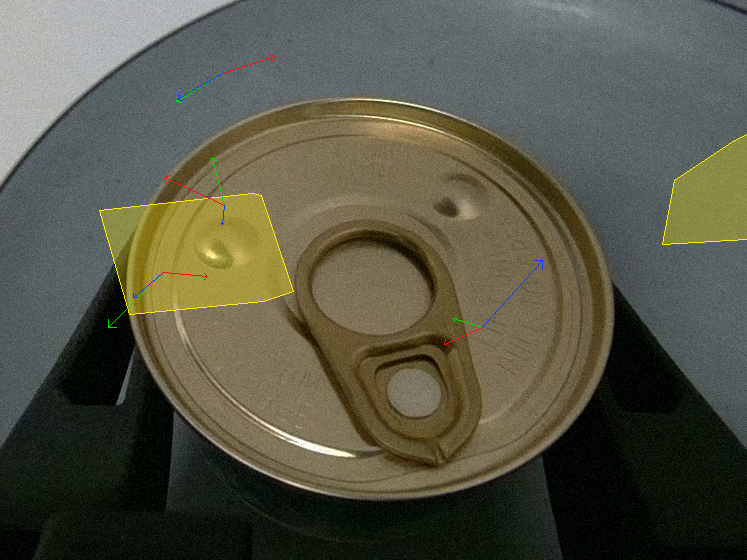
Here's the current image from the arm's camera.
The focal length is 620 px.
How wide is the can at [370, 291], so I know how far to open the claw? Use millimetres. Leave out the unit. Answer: 71
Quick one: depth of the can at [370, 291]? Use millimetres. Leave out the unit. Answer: 94
